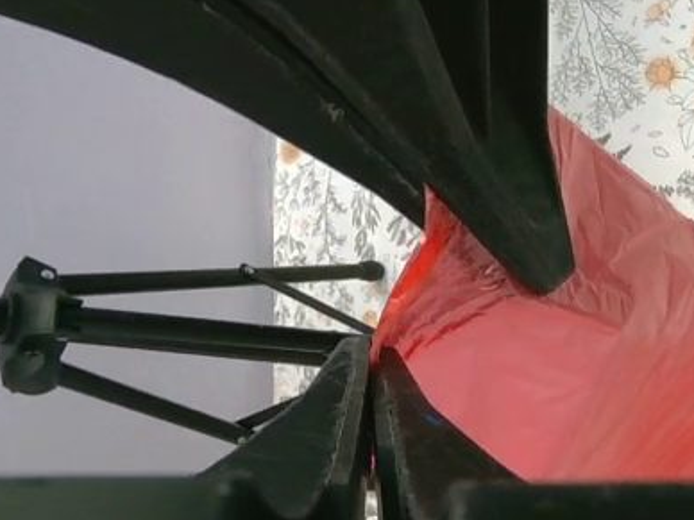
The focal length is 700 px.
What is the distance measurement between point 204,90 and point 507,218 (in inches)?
2.04

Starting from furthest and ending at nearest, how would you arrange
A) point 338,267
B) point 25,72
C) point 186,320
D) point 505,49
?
point 25,72
point 338,267
point 186,320
point 505,49

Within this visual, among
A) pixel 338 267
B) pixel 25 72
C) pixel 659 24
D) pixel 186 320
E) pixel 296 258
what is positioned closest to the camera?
pixel 186 320

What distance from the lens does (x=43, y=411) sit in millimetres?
576

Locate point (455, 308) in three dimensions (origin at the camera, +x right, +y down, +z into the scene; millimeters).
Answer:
(21, 9, 136)

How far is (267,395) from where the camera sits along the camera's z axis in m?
0.715

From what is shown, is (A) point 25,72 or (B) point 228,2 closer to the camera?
(B) point 228,2

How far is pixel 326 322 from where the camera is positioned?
66.4 cm

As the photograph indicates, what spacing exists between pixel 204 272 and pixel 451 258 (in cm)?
35.8

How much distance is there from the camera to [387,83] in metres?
0.094

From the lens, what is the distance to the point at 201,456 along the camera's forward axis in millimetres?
655

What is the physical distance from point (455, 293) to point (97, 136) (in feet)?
1.985

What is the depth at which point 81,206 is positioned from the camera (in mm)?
641

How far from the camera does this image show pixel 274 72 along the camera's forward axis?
96 mm

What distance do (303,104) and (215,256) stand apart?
0.637 m

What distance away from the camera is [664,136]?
1.466 feet

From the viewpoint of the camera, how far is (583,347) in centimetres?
15.5

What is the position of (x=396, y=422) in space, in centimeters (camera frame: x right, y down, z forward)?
(0.7, 2.3, 9.7)

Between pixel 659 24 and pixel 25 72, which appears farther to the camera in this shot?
pixel 25 72

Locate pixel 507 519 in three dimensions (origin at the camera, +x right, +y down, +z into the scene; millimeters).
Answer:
(8, 13, 36)

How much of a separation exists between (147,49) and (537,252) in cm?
7.2

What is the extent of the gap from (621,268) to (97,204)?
1.892ft

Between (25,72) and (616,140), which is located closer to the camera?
(616,140)
